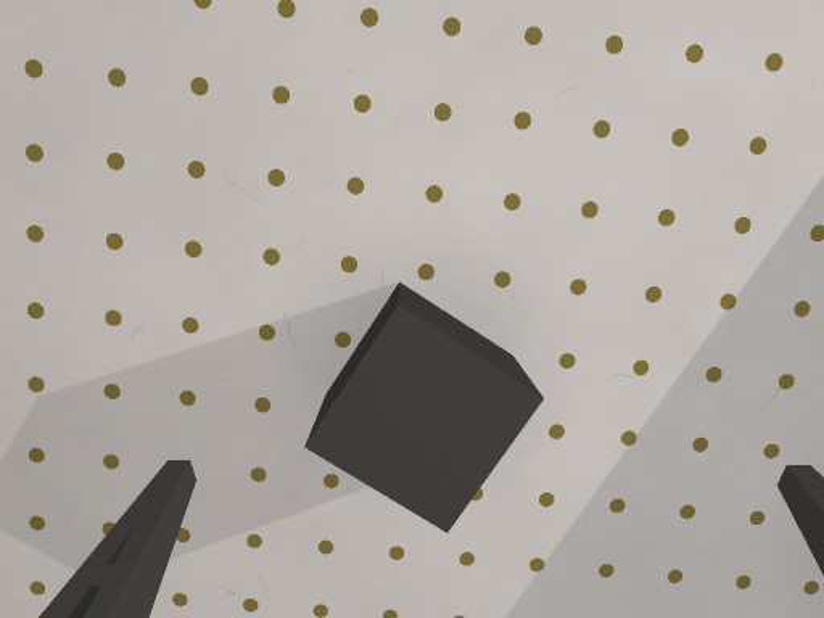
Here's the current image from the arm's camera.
camera range to the block at <424, 409> (cm)	17
forward gap from the jaw tips along the gripper's axis to point <184, 544> (cm)	6
point <655, 341> left-right offset from the fingertips (cm; use signs: + is right)	7
lateral move to align with the block at <424, 409> (cm; positive means right)	-1
left or right from the fingertips to point <725, 219>	right
depth at point <725, 219> (cm)	21
left/right shift for point <184, 544> (cm; count right as positive)	-10
